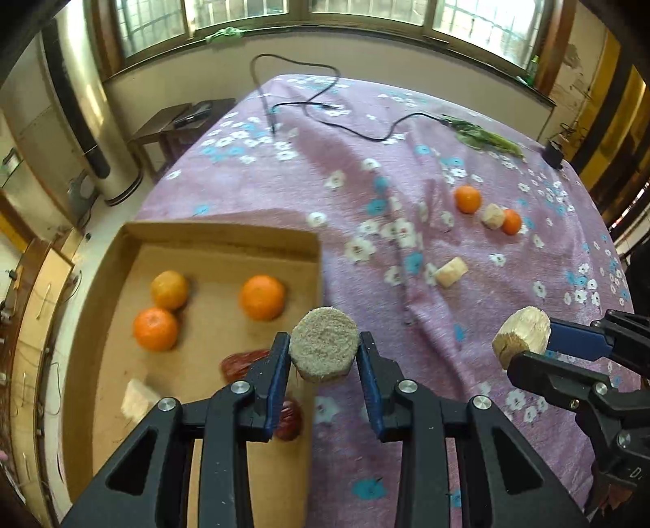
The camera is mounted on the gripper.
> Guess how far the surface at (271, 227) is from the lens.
around 19.1 centimetres
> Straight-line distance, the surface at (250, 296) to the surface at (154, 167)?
around 155.3 centimetres
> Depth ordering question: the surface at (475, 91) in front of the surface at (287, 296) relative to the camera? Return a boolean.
false
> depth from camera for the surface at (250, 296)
around 17.8 centimetres
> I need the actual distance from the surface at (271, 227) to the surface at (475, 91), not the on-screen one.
around 132.8 centimetres
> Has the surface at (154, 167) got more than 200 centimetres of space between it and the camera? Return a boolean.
false
